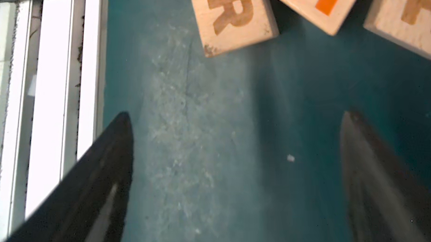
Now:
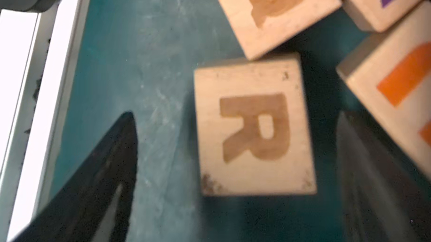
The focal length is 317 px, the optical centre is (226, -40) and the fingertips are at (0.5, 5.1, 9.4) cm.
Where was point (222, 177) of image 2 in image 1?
[216, 43]
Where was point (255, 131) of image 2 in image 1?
[232, 11]
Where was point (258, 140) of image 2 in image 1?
[234, 16]
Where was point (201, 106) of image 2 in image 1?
[196, 7]
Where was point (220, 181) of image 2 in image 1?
[215, 45]
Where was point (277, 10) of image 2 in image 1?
out of view
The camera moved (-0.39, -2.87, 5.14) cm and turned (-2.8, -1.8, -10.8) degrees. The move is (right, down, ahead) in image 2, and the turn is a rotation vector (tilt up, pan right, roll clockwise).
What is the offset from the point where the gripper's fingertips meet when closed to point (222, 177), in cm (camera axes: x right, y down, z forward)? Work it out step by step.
Match in image 1: (216, 43)
Lens distortion: small
Without the rotation = (216, 43) rotated by (2.8, 1.8, 10.8) degrees = (212, 24)
Shift in y = 24 - 177 = -153 px
Pixels from centre = 24 - (-40) = 64 px
Depth = (focal length * move down - pixels from centre * move ahead) / shift = (317 * (-2.87) - 64 * 5.14) / (-153) = (-909.79 - 328.96) / (-153) = -1238.75 / (-153) = 8.1 cm
Right of the camera ~ -0.1 cm
Down from the camera ~ 5.2 cm
Offset = (right, down, depth) - fingertips = (-0.1, 5.2, 8.1) - (0.5, 5.1, 9.4) = (-0.6, 0.1, -1.3) cm
Is that point where the fingertips would close? yes
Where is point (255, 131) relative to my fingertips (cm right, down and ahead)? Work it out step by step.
Match in image 1: (232, 11)
Lens distortion: small
Without the rotation = (232, 11) rotated by (2.8, 1.8, 10.8) degrees = (234, -4)
Shift in y = -4 - 131 = -135 px
Pixels from centre = -4 - (-40) = 36 px
Depth = (focal length * move down - pixels from centre * move ahead) / shift = (317 * (-2.87) - 36 * 5.14) / (-135) = (-909.79 - 185.04) / (-135) = -1094.83 / (-135) = 8.1 cm
Right of the camera ~ 0.8 cm
Down from the camera ~ 4.1 cm
Offset = (right, down, depth) - fingertips = (0.8, 4.1, 8.1) - (0.5, 5.1, 9.4) = (0.3, -1.0, -1.3) cm
Is that point where the fingertips would close? maybe
